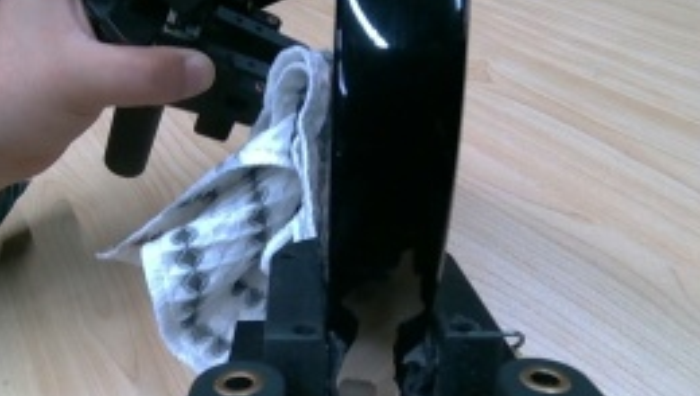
Q: How far from the spot at pixel (539,55) is the spot at pixel (542,254) in cm? Answer in a sentence.
A: My estimate is 19.3 centimetres.
Q: how far away is the spot at pixel (612,273) from the camera in this shot
In cm, please. Tell me briefly.
A: Looks like 27.9 centimetres.
Q: Which would the camera see as farther away: the spot at pixel (364,303) or the spot at pixel (98,292)? Answer in a sentence.
A: That's the spot at pixel (98,292).
Q: If I'm looking through this camera, how far away is the spot at pixel (539,55) in cm? Tell me briefly.
A: 43.1 centimetres, roughly.
Q: Which one is closer up, the spot at pixel (542,254) or the spot at pixel (663,52)? Answer in a sentence.
A: It's the spot at pixel (542,254).
Q: Can you tell if the spot at pixel (674,305) is more than 21 centimetres away from the camera?
A: Yes
Q: I'd like to know the distance between the spot at pixel (612,273) and the spot at pixel (98,292). In cm, please. Tell me briefly.
A: roughly 26.4 centimetres
